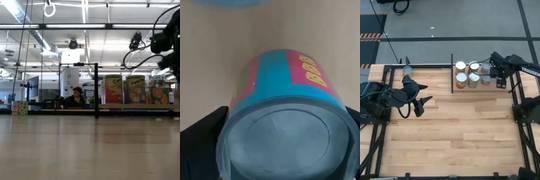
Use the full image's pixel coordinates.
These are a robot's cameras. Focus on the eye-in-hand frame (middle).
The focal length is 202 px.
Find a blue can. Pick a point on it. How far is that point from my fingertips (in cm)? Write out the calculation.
Where the fingertips would meet: pixel (285, 113), depth ≈ 10.9 cm
Blue can: pixel (285, 128), depth ≈ 8.7 cm
Ahead = object depth − fingertip depth = 8.7 − 10.9 = -2.2 cm
Right of the fingertips ≈ -0.2 cm
Down from the fingertips ≈ 0.2 cm
Straight-line distance = √(ahead² + right² + down²) = √((-2.2)² + (-0.2)² + 0.2²) = 2.2 cm
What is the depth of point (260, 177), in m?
0.095
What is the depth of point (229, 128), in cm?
7.5
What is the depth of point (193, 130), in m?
0.076
